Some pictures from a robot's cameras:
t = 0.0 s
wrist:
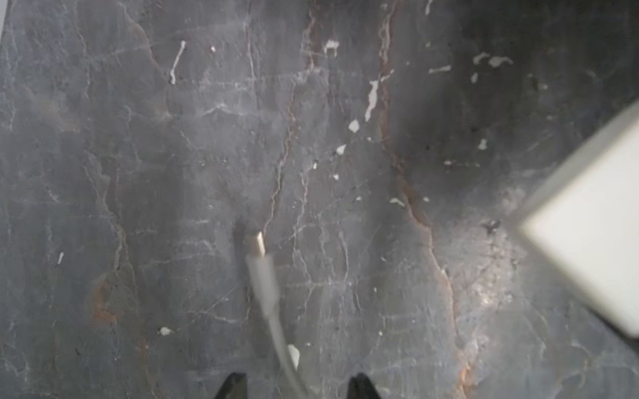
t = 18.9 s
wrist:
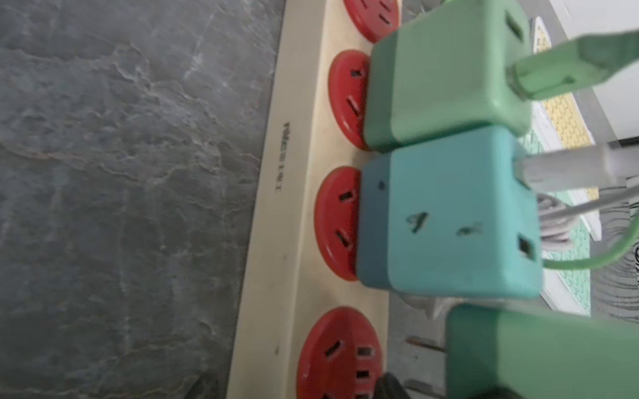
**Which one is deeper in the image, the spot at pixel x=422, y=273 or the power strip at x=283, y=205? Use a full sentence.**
In this photo, of the power strip at x=283, y=205 and the spot at pixel x=422, y=273, the more distant one is the power strip at x=283, y=205.

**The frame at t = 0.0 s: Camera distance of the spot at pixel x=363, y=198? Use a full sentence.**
Relative to the camera, the spot at pixel x=363, y=198 sits at a depth of 13.1 cm.

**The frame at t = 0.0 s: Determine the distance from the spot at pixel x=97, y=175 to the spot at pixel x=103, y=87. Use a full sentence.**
The real-world distance between the spot at pixel x=97, y=175 and the spot at pixel x=103, y=87 is approximately 3.3 cm.

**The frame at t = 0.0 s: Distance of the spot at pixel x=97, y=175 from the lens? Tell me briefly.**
The depth of the spot at pixel x=97, y=175 is 13.7 cm.

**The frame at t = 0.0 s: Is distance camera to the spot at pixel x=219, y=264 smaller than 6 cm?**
No

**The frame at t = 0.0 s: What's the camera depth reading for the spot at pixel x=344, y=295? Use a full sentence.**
The z-distance from the camera to the spot at pixel x=344, y=295 is 13.8 cm.

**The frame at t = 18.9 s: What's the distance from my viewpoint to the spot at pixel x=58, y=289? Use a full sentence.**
The range from the camera to the spot at pixel x=58, y=289 is 8.7 cm.

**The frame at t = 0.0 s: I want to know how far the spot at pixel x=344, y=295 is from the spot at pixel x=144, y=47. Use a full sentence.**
The distance from the spot at pixel x=344, y=295 to the spot at pixel x=144, y=47 is 11.6 cm.

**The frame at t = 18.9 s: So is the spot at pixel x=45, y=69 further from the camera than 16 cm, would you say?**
No

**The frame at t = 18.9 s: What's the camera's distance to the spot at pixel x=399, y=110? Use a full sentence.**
The distance between the camera and the spot at pixel x=399, y=110 comes out to 11.3 cm.

